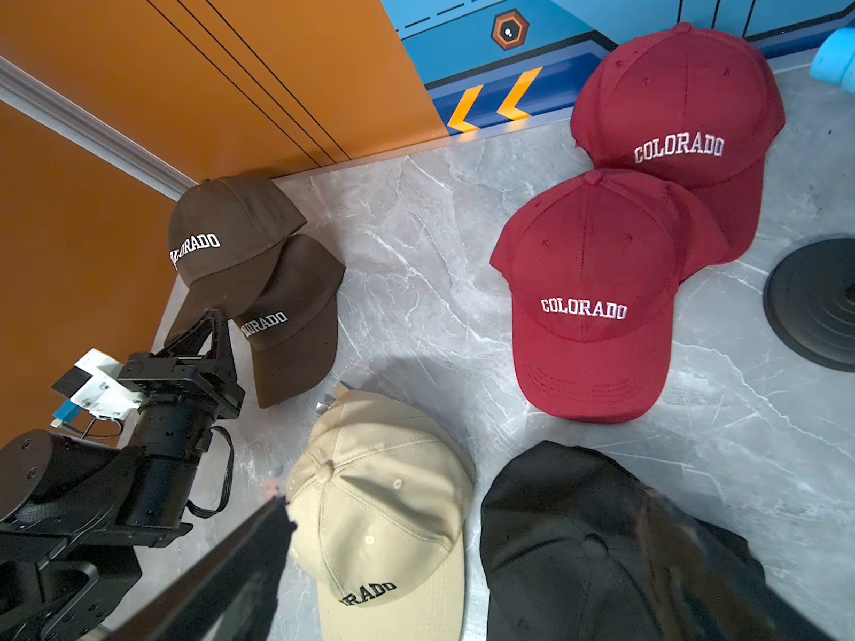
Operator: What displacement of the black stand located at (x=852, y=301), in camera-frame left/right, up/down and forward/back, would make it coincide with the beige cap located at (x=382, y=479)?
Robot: left 0.406m, down 0.149m, forward 0.018m
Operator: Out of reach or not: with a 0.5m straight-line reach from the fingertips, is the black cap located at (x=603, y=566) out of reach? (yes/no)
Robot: no
